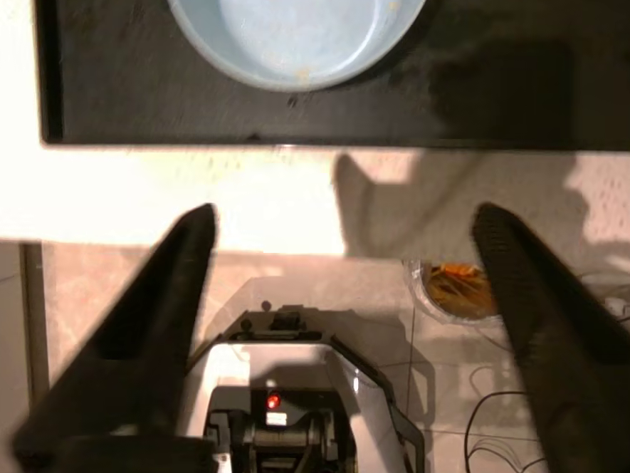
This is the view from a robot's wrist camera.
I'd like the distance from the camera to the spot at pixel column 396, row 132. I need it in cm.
About 26.4 centimetres.
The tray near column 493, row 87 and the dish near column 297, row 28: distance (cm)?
My estimate is 11.4 centimetres.
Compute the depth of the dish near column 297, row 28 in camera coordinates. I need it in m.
Its depth is about 0.262 metres.
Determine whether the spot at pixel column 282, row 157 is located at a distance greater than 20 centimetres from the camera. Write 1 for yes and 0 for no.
1
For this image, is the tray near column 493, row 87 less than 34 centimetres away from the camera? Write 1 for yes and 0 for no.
1
